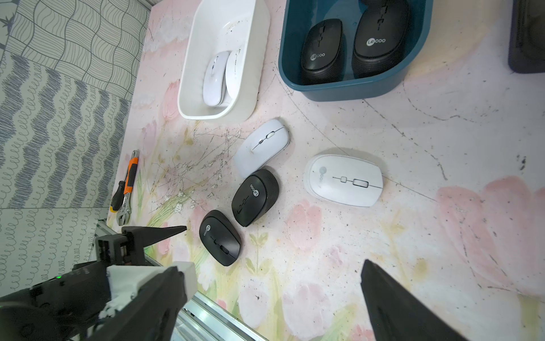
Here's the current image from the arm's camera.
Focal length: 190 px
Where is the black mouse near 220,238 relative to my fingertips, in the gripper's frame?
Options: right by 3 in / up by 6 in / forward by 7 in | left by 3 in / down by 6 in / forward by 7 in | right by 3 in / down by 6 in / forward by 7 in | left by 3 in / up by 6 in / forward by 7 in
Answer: left by 3 in / down by 6 in / forward by 7 in
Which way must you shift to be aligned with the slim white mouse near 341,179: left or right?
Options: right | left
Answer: right
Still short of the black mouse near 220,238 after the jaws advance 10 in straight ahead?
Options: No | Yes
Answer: No
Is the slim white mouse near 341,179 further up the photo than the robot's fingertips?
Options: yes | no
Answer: yes
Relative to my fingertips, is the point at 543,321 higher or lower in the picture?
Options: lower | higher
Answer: lower
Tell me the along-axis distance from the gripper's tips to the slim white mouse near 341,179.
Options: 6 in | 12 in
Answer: 6 in
